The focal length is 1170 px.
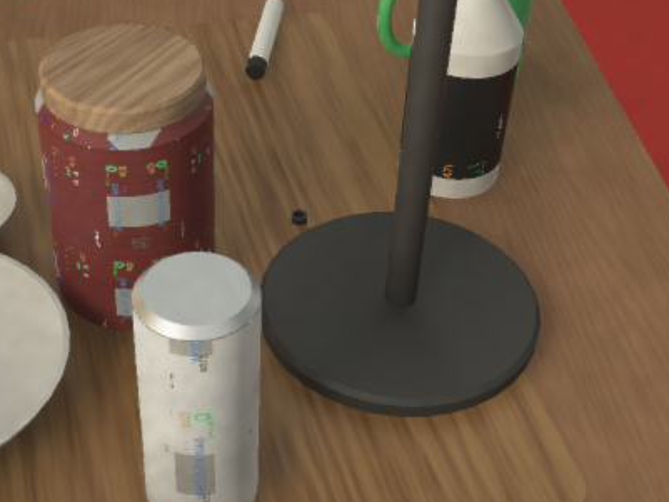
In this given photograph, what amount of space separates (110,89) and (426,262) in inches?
8.58

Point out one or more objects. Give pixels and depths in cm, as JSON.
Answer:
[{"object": "jar", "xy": [124, 160], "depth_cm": 56.6}, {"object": "bottle", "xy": [476, 80], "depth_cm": 69.8}, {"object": "marker", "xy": [264, 37], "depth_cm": 86.6}]

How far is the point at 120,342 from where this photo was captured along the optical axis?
0.641 metres

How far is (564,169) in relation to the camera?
2.591ft

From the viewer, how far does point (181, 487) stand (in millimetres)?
525

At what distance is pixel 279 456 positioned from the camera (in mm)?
587

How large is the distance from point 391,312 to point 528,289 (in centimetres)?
8.3

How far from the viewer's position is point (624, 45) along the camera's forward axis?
2.148 metres

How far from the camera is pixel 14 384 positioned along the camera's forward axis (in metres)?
0.602

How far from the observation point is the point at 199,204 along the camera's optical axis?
611 millimetres

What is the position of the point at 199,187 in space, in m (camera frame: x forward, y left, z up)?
(0.604, 0.070, 0.033)

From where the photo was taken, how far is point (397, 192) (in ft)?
1.996

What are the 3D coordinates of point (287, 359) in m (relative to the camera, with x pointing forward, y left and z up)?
(0.623, 0.025, -0.057)
